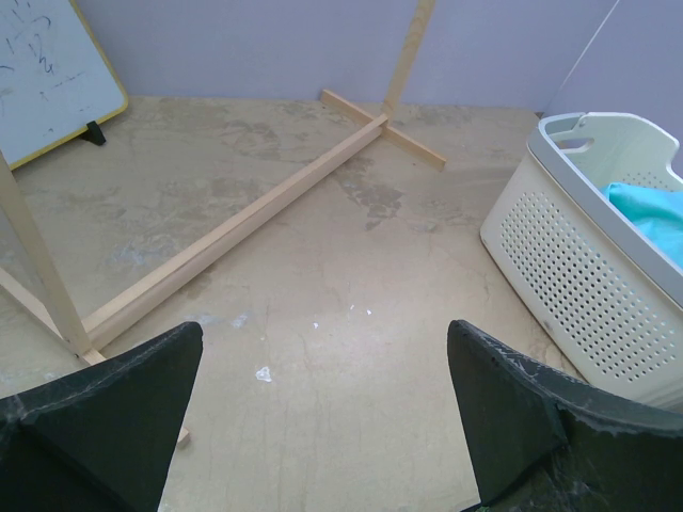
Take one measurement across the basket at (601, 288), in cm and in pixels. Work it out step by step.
True size ≈ 35.1 cm
Edges: (581, 113), (581, 372)
Size in pixels = 372 − 113 = 259 px
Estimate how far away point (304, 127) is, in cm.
73.1
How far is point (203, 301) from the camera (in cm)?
47.1
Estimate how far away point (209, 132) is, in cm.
66.0
